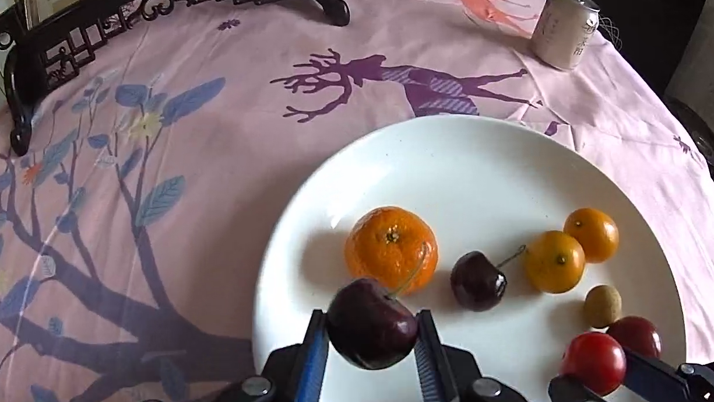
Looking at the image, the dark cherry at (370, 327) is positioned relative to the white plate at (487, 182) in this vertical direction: down.
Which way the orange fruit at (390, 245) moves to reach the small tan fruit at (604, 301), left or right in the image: right.
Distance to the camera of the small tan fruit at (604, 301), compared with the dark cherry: farther.
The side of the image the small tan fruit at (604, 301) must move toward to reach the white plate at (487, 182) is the left.
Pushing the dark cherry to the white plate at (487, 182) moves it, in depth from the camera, farther
